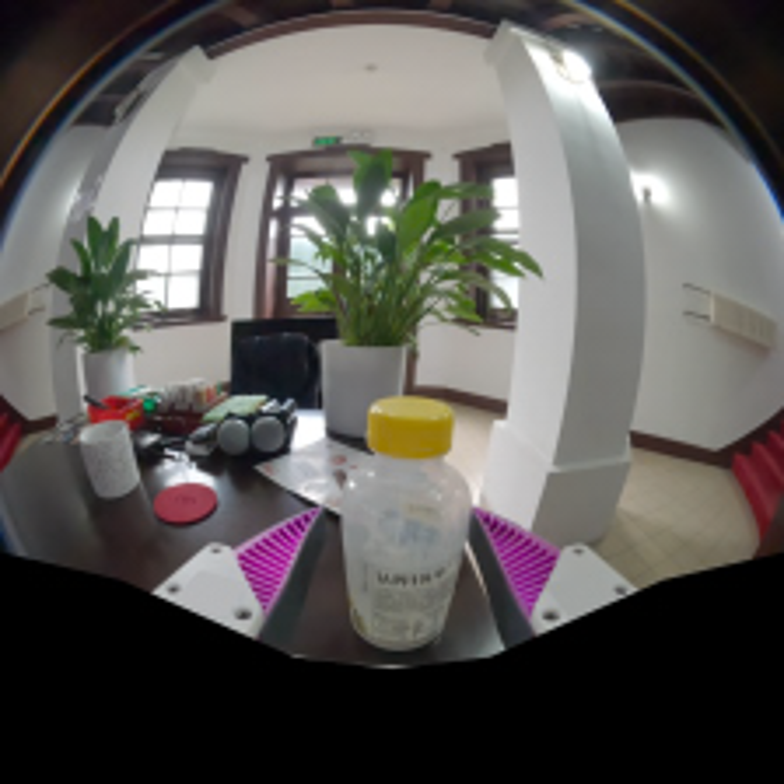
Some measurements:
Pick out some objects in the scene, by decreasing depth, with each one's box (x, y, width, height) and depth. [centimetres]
black office chair: [231, 332, 91, 78]; 94.5 cm
white paper sheet: [256, 438, 115, 76]; 40.0 cm
red round coaster: [154, 483, 63, 42]; 28.5 cm

